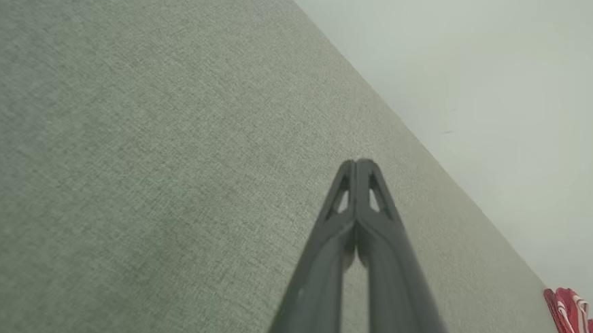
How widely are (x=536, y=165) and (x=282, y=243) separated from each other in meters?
0.65

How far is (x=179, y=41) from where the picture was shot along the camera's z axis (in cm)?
22.5

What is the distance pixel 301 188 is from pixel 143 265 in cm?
10.5

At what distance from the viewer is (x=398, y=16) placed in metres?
0.53

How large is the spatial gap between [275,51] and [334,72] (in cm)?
9.3

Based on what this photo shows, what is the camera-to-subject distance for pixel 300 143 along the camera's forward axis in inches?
9.76

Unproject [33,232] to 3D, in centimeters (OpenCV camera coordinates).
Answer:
(-9.6, 2.4, 13.4)

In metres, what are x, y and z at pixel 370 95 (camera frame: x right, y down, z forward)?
(0.094, -0.091, 0.406)

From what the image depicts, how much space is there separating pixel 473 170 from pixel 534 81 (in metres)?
0.21

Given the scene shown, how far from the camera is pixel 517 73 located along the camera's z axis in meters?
0.52

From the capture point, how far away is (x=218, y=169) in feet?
0.64

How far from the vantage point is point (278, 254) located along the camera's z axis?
19.1 centimetres

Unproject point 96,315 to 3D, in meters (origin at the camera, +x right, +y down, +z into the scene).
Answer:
(-0.074, 0.056, 0.133)

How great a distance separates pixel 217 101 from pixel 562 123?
0.64m

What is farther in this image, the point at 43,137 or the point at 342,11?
the point at 342,11

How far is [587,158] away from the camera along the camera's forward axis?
56.4 cm

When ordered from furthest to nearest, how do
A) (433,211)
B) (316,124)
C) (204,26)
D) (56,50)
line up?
(433,211) > (316,124) > (204,26) > (56,50)

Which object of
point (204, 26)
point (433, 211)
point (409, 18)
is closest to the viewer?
point (204, 26)

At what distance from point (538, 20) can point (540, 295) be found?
0.46 m

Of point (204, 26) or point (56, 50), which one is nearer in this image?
point (56, 50)

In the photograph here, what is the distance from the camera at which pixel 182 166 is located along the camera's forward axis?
0.598 ft

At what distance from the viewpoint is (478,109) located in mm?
575

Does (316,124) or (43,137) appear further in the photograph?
(316,124)
